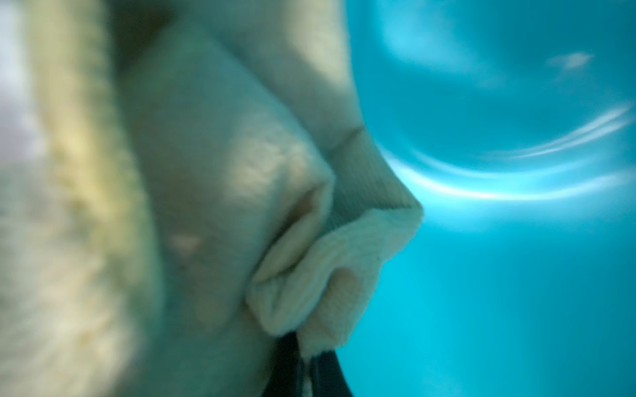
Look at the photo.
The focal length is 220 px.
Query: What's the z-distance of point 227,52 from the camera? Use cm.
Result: It's about 5.6 cm away.
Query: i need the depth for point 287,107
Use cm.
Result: I'd say 6.6 cm.
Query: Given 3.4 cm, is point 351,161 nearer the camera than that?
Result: no
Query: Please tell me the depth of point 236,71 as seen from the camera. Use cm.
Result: The depth is 5.4 cm.
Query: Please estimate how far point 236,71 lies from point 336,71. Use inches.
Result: About 1.2 in.
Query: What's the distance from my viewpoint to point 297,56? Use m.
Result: It's roughly 0.061 m from the lens.
